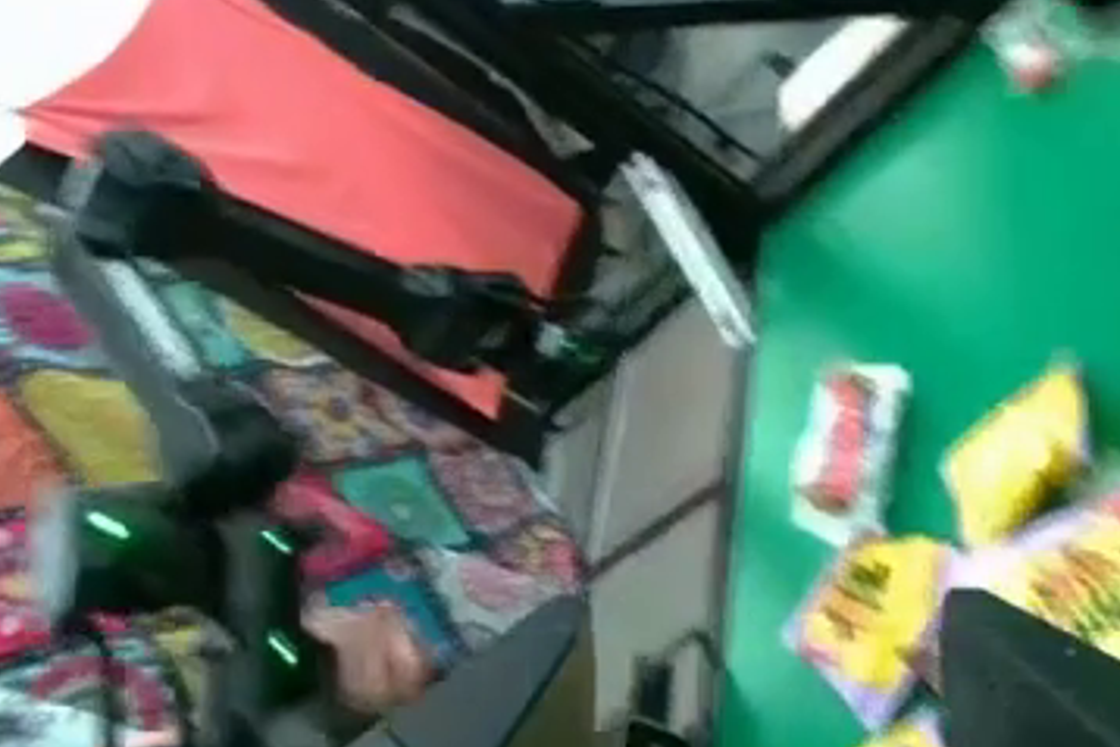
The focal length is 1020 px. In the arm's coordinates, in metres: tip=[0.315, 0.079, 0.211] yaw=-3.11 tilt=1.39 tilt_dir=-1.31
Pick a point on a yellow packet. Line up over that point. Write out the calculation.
Yellow packet: at (1012, 457)
Going straight down, the gripper lands: below the picture
Gap right in the picture ~ -0.039 m
Gap up in the picture ~ 0.229 m
Picture right, in the arm's axes = (cos(yaw), sin(yaw)) = (cos(-3.11), sin(-3.11)) = (-1.000, -0.032)
Picture up, in the arm's axes = (-sin(yaw), cos(yaw)) = (0.032, -1.000)
Move = gap right * picture right + gap up * picture up = -0.039 * (-1.000, -0.032) + 0.229 * (0.032, -1.000) = (0.046, -0.228) m
New position = tip + move = (0.315, 0.079) + (0.046, -0.228) = (0.361, -0.149) m
Distance to move = sqrt(0.046**2 + (-0.228)**2) = 0.233 m
Already lined up (within 0.02 m)? 0.233 >= 0.02, so no
